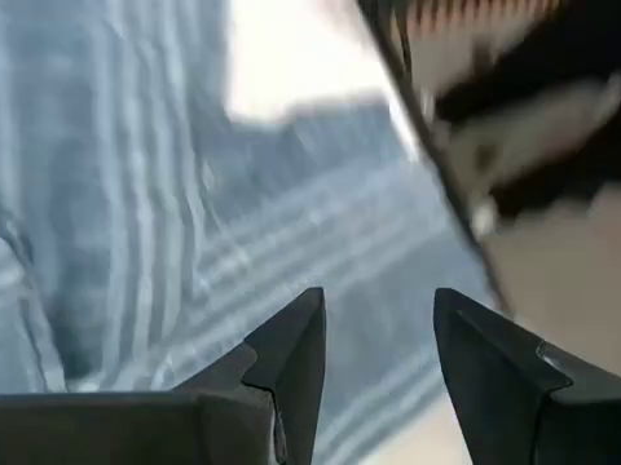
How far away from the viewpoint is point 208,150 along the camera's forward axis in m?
0.28

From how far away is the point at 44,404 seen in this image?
3.7 cm

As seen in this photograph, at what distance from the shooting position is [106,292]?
0.829ft

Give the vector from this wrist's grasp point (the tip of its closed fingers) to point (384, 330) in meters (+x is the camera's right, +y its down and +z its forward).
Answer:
(0.034, 0.048, 0.181)

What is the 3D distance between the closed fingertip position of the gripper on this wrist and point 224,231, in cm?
18.5

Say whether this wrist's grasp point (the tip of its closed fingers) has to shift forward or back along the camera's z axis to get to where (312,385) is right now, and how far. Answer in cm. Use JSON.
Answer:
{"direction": "back", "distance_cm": 2.5}

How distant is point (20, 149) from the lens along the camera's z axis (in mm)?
256

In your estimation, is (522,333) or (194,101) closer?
(522,333)

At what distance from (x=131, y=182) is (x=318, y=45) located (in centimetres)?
17.2

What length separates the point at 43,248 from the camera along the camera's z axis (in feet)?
0.81

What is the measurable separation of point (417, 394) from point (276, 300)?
4.66 inches

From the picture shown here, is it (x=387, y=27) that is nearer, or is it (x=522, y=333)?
(x=522, y=333)

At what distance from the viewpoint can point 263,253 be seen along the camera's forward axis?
280 mm

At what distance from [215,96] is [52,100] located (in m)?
0.10

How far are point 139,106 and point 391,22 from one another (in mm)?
198

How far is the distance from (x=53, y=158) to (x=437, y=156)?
0.851ft

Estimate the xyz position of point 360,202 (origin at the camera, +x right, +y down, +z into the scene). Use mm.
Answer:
(37, -22, 304)

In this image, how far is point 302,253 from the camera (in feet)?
0.94

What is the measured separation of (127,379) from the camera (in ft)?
0.81

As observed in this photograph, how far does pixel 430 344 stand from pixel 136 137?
0.797ft

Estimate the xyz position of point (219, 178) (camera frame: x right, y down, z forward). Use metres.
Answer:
(-0.060, -0.035, 0.282)

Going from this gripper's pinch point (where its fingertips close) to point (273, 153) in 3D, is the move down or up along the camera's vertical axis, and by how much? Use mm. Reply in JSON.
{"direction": "up", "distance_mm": 76}

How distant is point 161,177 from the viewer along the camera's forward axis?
0.27 metres

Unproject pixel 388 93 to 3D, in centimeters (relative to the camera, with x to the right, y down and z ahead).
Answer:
(6.2, -10.9, 32.7)
